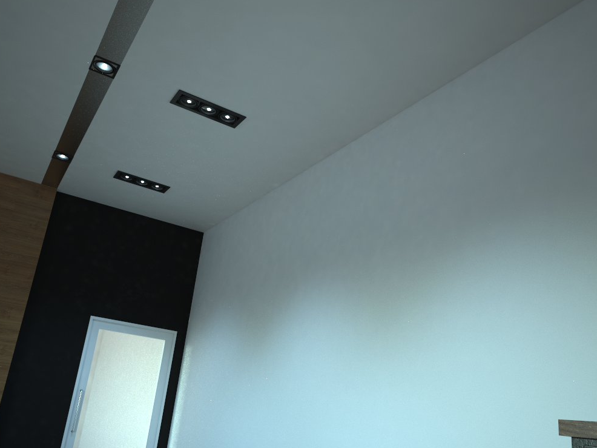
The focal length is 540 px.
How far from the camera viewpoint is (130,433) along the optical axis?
698 cm

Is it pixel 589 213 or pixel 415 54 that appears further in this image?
pixel 415 54

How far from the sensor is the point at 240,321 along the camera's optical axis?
6231mm

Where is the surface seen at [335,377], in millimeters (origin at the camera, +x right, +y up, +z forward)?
(307, -1262, 4362)

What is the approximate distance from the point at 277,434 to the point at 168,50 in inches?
135

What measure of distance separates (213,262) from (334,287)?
3.17 m

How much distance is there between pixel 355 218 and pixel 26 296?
14.5ft

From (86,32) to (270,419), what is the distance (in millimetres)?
3678

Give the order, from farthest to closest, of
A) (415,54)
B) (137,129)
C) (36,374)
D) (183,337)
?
1. (183,337)
2. (36,374)
3. (137,129)
4. (415,54)

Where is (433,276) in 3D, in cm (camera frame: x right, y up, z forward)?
(94, -36, 373)

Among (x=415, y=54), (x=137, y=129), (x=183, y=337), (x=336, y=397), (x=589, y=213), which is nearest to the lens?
(x=589, y=213)

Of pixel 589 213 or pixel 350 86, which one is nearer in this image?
pixel 589 213

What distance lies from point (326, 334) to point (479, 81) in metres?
2.37

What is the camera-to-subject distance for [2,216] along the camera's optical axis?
674 centimetres

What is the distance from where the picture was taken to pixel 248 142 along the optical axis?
5.40m

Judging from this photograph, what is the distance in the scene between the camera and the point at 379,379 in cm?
390

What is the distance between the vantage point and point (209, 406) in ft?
20.8

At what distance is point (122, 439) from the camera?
6.91m

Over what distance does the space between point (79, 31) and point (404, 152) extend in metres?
2.67

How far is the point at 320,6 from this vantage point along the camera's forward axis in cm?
359

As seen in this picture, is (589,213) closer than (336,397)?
Yes

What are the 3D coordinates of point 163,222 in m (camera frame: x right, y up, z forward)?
(-2.00, 0.02, 7.93)

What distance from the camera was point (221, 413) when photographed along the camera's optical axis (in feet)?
19.7
